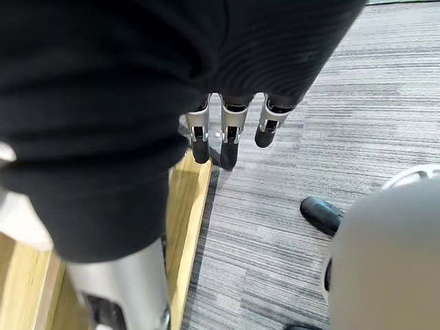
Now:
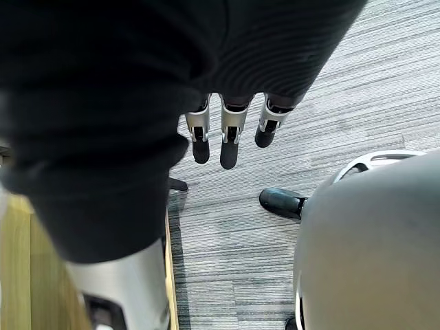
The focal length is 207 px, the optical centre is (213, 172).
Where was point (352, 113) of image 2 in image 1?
[437, 150]
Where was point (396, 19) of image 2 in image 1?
out of view
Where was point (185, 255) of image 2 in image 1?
[209, 230]
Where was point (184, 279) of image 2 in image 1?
[202, 251]
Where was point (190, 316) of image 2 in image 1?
[197, 285]
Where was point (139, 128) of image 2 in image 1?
on the gripper
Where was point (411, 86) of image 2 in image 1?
out of view
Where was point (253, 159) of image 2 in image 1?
[308, 163]
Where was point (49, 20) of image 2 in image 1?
on the gripper
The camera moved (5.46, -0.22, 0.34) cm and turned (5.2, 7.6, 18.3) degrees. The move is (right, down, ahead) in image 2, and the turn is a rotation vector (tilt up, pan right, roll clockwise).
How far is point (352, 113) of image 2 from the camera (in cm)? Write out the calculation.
In image 1: (437, 150)
Lens distortion: too large to triangulate
Depth by eye ≈ 52.3 cm
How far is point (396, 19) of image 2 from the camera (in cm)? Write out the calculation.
In image 1: out of view, so can't triangulate
Depth by eye ≈ 51.9 cm
